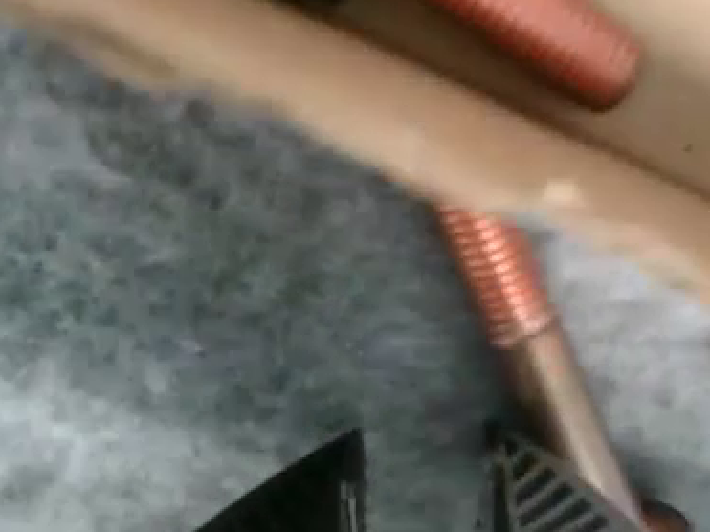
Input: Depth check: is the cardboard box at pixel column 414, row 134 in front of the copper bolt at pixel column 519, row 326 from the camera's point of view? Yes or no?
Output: yes
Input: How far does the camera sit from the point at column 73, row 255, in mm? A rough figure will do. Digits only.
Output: 112
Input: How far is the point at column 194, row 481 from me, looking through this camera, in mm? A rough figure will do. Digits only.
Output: 122
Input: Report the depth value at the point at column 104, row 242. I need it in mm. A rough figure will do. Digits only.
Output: 111
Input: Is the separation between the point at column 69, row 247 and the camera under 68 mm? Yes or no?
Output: no
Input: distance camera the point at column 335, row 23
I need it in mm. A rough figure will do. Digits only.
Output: 103
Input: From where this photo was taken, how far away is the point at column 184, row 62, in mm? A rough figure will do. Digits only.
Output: 64
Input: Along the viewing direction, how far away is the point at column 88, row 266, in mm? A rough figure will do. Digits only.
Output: 112
